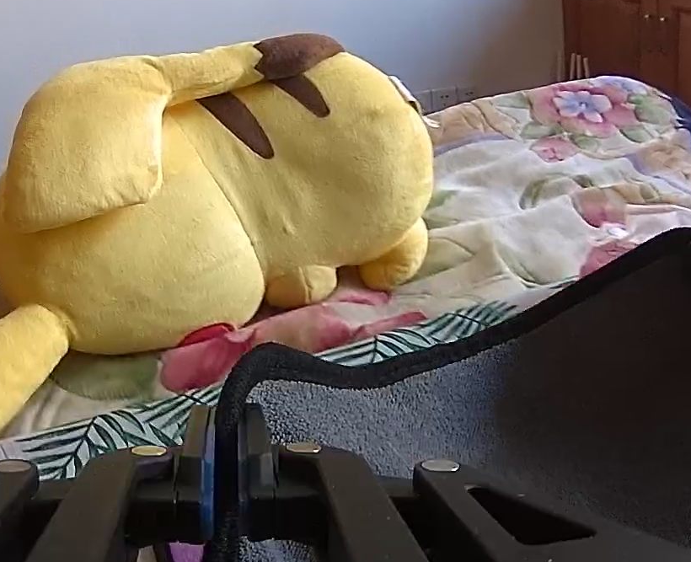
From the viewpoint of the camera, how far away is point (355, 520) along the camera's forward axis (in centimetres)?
8.0

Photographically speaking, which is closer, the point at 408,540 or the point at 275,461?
the point at 408,540

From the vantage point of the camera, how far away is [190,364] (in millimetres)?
436

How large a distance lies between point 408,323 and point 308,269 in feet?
0.300

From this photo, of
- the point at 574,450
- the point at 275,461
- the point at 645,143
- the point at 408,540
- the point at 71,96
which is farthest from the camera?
the point at 645,143

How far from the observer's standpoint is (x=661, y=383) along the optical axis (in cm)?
22.5

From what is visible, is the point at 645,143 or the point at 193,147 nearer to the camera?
the point at 193,147

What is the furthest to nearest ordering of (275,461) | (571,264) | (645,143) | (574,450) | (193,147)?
(645,143)
(571,264)
(193,147)
(574,450)
(275,461)

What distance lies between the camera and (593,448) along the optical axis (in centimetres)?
21.1

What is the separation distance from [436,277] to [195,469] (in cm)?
45.4

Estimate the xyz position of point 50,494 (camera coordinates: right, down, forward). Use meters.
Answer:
(-0.044, 0.033, 0.085)

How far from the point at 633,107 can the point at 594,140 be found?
0.450 feet

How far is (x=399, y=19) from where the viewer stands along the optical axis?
149.4 centimetres

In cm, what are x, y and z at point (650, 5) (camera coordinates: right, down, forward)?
(80.1, -67.4, 134.2)

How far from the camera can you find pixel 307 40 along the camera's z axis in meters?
0.481

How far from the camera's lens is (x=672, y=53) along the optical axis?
133.8cm

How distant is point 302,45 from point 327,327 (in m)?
0.224

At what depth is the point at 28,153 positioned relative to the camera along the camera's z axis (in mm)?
366

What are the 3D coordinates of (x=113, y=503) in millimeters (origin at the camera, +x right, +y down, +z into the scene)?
(-32, 32, 81)

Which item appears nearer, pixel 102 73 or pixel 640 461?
pixel 640 461

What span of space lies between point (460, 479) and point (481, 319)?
0.356 metres

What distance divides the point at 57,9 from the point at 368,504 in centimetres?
139.3

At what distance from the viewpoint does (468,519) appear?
80mm
